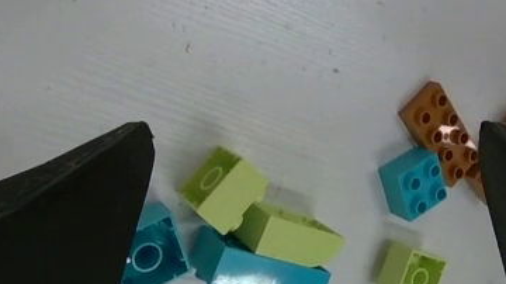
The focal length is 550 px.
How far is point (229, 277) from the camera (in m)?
0.252
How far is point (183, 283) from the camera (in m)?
0.272
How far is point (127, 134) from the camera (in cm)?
13.6
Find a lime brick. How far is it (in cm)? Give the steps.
Position in the image: (226, 184)
Edge pixels: (201, 217), (248, 163)
Span in the image = √((248 - 201)² + (217 - 163)²) = 72 px
True span ≈ 3.1 cm
Depth = focal length × true span / span in the image = 550 × 3.1 / 72 = 23.7 cm
